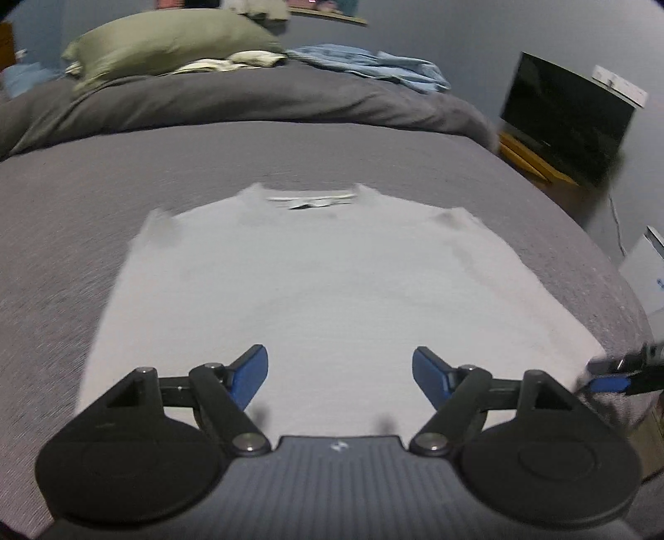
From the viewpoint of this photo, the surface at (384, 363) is 0.250 m away.
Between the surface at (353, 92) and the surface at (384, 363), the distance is 0.775 m.
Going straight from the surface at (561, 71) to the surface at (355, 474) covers 1.923 m.
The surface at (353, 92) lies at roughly 0.744 m from the camera.
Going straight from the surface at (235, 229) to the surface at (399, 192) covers 0.283 m.
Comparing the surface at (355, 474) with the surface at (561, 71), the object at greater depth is the surface at (561, 71).
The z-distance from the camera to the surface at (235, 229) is 0.353 m.
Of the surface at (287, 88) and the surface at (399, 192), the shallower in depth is the surface at (399, 192).
